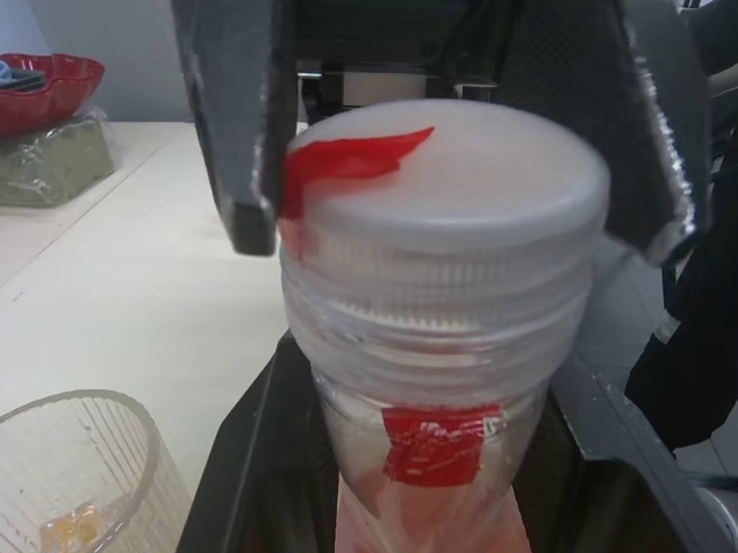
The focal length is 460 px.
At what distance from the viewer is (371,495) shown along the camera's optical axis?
6.4 centimetres

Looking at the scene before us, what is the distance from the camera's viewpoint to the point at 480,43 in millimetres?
90

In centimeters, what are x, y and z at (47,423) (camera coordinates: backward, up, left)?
(-15.7, -5.1, 11.1)

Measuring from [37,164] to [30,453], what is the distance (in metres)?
0.383

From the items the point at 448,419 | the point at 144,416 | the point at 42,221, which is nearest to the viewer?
the point at 448,419

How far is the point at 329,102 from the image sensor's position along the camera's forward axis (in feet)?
0.355

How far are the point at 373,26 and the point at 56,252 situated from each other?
41.0 centimetres

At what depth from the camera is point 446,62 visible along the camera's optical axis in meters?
0.096

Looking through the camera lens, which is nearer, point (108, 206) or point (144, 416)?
point (144, 416)

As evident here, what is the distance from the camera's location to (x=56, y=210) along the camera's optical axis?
1.492 feet

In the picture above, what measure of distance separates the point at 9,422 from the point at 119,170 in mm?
452

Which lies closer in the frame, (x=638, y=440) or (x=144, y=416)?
(x=638, y=440)

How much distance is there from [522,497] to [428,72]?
8.4 cm

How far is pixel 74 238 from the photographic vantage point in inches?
16.23

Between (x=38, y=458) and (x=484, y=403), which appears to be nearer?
(x=484, y=403)

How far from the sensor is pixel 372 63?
0.096 metres

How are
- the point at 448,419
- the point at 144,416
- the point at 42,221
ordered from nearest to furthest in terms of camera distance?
the point at 448,419
the point at 144,416
the point at 42,221

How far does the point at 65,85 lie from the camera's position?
1.488 feet

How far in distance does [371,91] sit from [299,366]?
0.069 metres

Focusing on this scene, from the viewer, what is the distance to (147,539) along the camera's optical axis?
0.450ft

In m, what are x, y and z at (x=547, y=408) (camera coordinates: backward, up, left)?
(-0.060, -0.017, -0.024)

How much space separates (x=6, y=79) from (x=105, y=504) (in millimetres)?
491

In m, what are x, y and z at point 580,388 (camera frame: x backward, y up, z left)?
(-0.061, -0.015, -0.028)
